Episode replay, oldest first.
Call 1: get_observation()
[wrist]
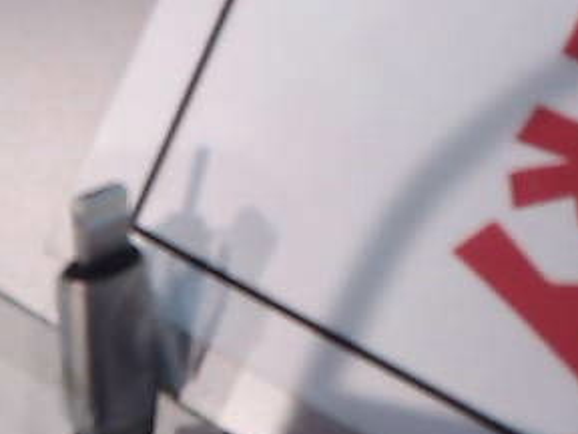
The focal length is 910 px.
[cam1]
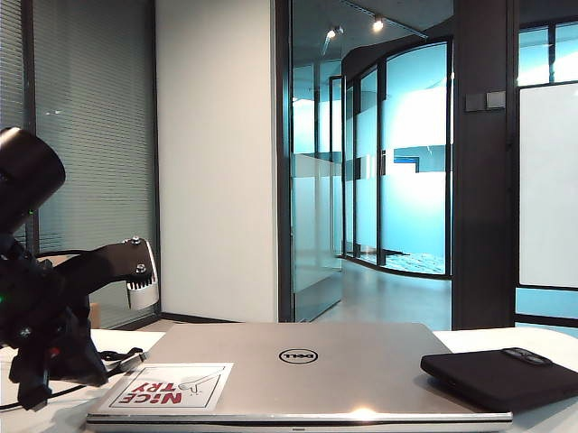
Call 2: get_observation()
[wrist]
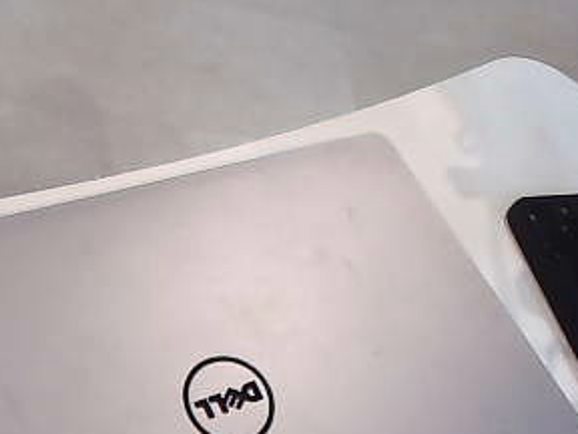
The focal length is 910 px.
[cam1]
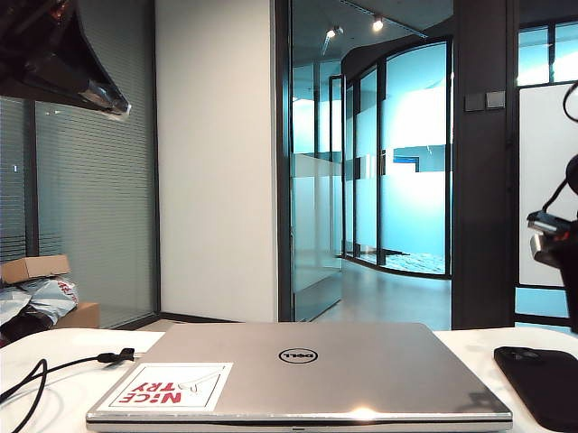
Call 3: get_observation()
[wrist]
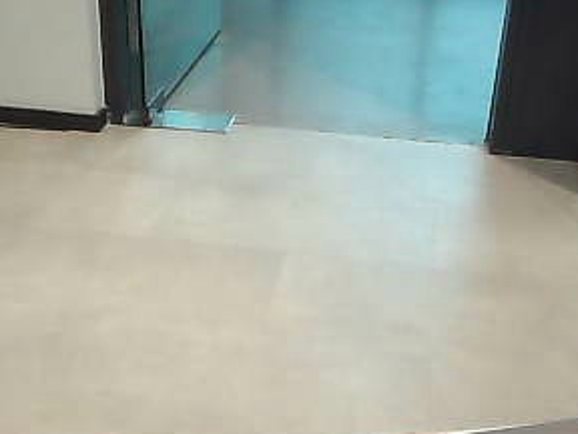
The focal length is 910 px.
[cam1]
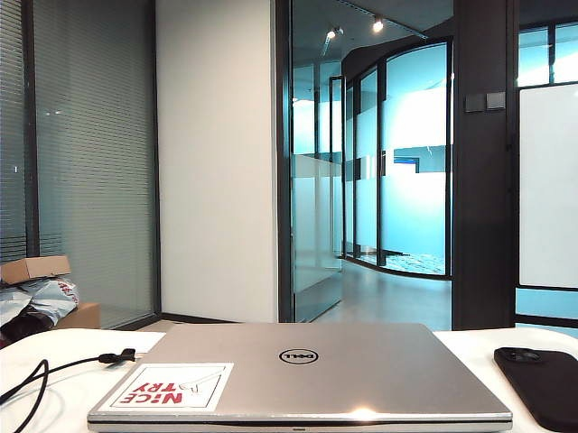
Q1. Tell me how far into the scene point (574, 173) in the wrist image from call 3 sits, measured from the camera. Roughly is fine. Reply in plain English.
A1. Roughly 235 cm from the viewpoint.

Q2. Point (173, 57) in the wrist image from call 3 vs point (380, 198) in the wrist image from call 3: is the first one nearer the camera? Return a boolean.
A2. False

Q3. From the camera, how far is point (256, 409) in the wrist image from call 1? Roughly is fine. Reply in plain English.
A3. The depth is 9 cm.

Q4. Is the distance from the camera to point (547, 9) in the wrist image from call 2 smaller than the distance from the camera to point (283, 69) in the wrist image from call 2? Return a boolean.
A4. False

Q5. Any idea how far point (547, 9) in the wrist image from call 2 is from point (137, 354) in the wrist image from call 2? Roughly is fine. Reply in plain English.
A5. Close to 174 cm.

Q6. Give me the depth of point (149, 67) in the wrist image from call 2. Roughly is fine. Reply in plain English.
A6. 145 cm, roughly.

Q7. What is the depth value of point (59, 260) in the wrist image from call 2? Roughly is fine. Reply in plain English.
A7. It's 39 cm away.

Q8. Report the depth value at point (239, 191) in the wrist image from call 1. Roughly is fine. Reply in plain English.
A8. The depth is 10 cm.

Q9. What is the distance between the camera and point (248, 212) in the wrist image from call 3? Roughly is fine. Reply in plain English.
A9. Around 212 cm.

